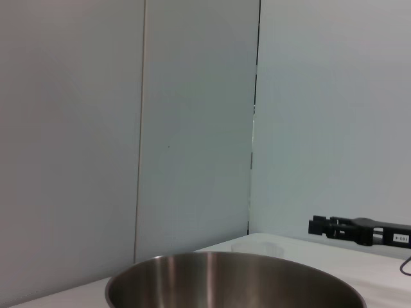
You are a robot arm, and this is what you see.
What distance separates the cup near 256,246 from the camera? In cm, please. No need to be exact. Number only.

80

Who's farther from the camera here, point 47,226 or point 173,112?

point 173,112

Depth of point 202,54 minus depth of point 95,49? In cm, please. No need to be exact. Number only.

20

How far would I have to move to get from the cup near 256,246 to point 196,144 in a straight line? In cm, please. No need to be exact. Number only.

24

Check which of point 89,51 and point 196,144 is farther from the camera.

point 196,144

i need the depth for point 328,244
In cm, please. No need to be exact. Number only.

87

